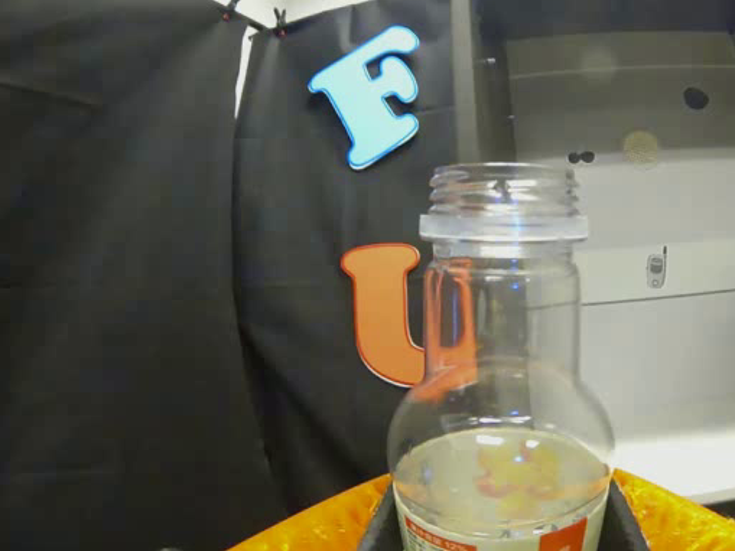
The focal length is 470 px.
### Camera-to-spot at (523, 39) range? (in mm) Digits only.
563

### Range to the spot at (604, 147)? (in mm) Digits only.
511

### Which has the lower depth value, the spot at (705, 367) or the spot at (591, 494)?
spot at (591, 494)

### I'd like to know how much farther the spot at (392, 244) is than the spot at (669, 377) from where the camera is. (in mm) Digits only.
332

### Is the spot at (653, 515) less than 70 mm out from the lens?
no

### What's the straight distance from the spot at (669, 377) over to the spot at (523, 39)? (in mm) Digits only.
572

